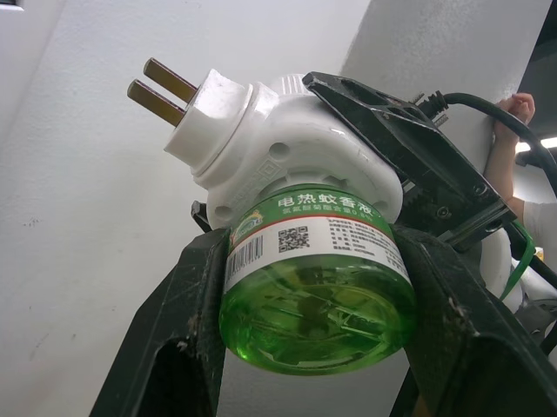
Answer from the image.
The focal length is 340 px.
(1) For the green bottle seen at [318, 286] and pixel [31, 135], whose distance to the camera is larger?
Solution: Pixel [31, 135].
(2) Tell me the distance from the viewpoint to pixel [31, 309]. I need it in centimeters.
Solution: 22.9 centimeters.
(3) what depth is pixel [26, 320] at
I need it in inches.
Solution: 9.0 inches.
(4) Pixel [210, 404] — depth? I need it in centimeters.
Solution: 6.4 centimeters.
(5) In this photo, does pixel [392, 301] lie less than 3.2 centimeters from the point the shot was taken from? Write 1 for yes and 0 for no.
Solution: 0
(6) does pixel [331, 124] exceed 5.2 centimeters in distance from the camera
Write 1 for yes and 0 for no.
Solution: 1
